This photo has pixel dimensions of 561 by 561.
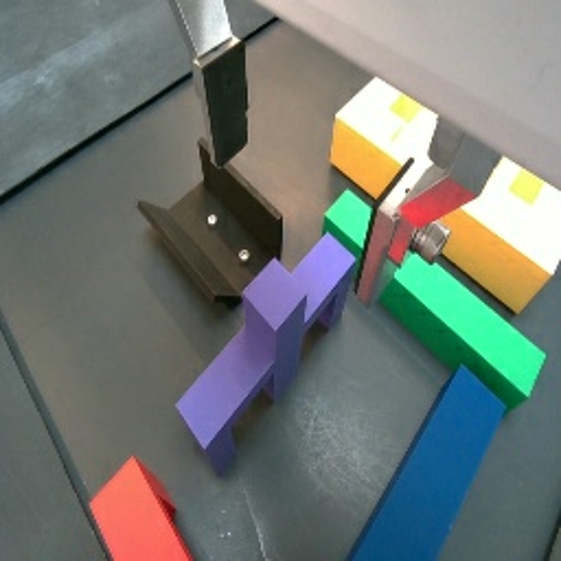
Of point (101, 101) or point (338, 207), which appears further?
point (101, 101)

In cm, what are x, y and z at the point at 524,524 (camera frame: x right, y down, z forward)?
(18.5, 13.6, 25.1)

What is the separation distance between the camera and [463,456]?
0.236m

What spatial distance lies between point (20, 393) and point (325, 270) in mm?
260

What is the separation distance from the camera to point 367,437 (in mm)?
278

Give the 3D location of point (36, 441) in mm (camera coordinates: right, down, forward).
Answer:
(-183, 93, 261)

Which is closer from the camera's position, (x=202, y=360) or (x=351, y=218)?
(x=202, y=360)

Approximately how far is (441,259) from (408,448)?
0.516 ft

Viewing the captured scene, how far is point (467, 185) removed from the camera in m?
0.095

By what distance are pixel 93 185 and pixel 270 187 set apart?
20.7cm

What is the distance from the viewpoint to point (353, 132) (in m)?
0.362

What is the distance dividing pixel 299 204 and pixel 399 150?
0.370 feet

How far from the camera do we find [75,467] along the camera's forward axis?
26.9cm

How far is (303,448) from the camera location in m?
0.274

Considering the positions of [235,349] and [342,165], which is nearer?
[235,349]

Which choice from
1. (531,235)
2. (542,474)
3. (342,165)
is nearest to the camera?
(542,474)

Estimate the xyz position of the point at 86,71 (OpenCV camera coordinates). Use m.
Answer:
(-0.241, -0.201, 0.434)

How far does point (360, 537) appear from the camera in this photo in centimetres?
23.3

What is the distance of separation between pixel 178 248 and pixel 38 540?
7.34 inches

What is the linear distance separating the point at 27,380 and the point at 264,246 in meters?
0.234

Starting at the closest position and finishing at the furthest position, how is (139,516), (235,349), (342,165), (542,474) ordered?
(139,516) → (235,349) → (542,474) → (342,165)

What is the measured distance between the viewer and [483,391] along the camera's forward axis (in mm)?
256

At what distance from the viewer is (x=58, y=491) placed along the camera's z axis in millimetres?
248
